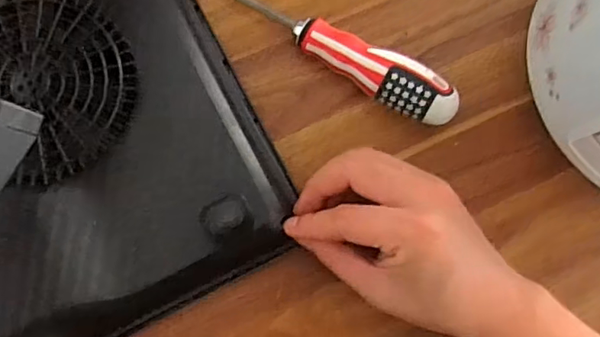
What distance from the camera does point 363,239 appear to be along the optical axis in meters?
0.315

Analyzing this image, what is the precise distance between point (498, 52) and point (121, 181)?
0.272 metres

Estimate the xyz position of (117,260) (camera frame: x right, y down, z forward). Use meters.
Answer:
(-0.109, 0.054, 0.333)

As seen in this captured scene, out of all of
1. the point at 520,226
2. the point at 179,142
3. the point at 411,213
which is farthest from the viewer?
the point at 520,226

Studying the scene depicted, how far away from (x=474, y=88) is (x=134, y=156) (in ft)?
0.768

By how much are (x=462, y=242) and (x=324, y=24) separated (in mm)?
168

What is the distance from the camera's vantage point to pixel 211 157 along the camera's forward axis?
13.71 inches

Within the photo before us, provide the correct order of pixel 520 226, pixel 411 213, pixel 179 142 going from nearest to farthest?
1. pixel 411 213
2. pixel 179 142
3. pixel 520 226

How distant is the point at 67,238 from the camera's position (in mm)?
324

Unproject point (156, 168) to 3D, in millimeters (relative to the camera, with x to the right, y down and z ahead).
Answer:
(-89, 0, 343)

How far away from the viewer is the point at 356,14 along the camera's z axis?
0.408 meters

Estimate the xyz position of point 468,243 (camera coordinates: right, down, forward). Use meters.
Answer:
(0.094, 0.042, 0.324)

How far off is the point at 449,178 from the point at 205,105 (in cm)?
17.6

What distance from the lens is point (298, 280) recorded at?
367mm

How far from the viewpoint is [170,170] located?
34.5cm

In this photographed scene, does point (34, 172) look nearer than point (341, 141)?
Yes

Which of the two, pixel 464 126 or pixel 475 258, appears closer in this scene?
pixel 475 258

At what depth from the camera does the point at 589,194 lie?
0.390 meters

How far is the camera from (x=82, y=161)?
330 mm

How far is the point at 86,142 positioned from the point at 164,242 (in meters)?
0.076

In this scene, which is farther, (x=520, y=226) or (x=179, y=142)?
(x=520, y=226)

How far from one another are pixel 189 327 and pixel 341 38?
214 mm

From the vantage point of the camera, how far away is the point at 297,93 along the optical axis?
0.395 metres
